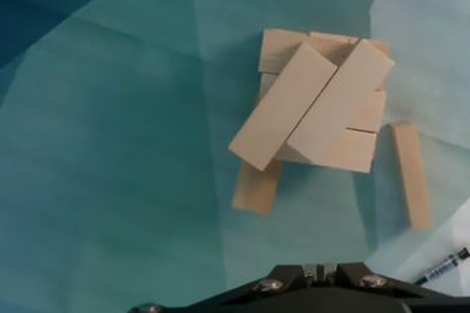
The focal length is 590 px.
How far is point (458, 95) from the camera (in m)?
0.437
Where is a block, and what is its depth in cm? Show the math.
Pixel: (403, 128)
Endpoints: (402, 121), (424, 228)
Size in pixels = √((424 − 402)² + (228 − 121)²) = 109 px
Physical size ≈ 7.9 cm
Depth = focal length × physical size / size in pixels = 590 × 7.9 / 109 = 42.8 cm
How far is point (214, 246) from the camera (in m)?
0.443
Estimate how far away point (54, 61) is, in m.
0.416
